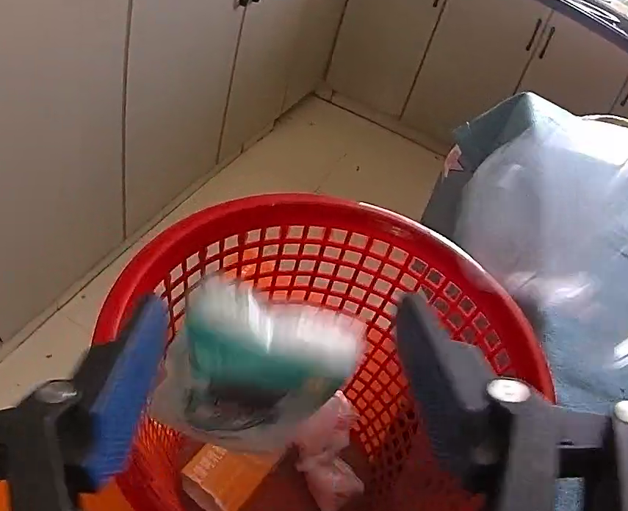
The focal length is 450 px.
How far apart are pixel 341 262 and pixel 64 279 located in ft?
2.600

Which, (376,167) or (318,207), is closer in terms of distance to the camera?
(318,207)

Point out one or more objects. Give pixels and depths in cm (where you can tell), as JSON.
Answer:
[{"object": "red basket", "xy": [256, 225], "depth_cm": 23.8}, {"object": "green packet", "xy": [264, 350]}]

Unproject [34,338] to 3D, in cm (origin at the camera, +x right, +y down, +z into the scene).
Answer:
(-58.2, 19.9, 81.7)

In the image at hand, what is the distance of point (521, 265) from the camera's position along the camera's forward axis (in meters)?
0.284

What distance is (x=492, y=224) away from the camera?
331 mm

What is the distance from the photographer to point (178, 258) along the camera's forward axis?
206mm

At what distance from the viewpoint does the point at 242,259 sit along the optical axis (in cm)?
25.0

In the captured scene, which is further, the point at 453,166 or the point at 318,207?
the point at 453,166

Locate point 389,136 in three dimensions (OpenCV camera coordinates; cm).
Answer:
(30.8, -47.0, 174.9)

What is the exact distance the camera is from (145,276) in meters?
0.186

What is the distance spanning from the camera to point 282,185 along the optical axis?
1.373 m

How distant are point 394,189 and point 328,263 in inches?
51.20

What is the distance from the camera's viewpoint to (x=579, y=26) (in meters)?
1.217

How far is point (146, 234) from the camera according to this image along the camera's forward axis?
3.555 feet

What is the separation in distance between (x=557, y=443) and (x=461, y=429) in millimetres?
18

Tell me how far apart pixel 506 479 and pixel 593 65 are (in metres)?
1.685

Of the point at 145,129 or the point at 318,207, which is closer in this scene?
the point at 318,207
